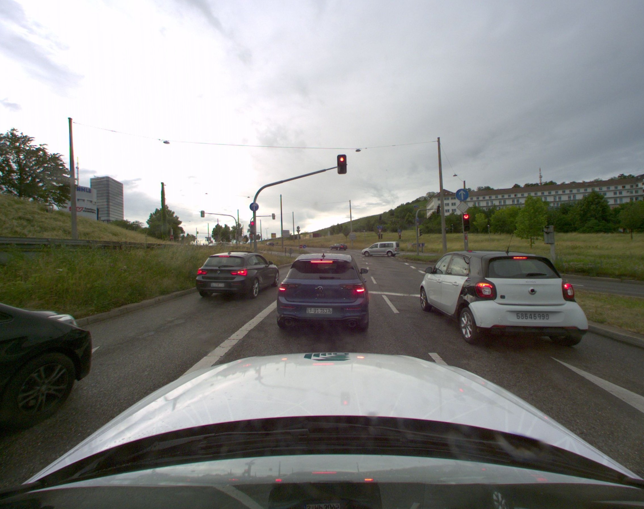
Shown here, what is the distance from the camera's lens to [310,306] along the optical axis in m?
4.80

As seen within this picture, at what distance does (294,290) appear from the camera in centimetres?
493

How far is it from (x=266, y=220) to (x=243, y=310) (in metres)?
12.0

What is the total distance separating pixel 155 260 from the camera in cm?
901

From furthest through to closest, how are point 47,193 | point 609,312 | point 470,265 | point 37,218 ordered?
1. point 47,193
2. point 37,218
3. point 609,312
4. point 470,265

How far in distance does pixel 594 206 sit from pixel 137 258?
96680mm

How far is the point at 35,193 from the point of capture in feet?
124

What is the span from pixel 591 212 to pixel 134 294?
97582mm

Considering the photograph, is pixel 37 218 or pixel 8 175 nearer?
pixel 37 218

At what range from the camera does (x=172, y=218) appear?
70.3 metres

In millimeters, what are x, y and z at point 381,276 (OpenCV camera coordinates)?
(3323, 1196, 15497)

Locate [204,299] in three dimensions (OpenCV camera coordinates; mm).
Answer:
(-3539, 1344, 8323)

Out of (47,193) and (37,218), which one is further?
(47,193)

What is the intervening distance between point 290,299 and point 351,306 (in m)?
1.08

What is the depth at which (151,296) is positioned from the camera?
25.9 ft

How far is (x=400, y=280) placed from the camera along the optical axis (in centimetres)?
1326

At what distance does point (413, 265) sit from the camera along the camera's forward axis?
22031 millimetres

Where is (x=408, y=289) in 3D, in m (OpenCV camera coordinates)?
(3.33, 1.33, 10.68)

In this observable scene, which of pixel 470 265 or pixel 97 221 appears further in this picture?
pixel 97 221

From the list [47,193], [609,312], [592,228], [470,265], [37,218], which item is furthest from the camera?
[592,228]

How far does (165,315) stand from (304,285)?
368 centimetres

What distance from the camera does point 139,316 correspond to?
6423mm

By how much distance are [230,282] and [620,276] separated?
19.2 meters
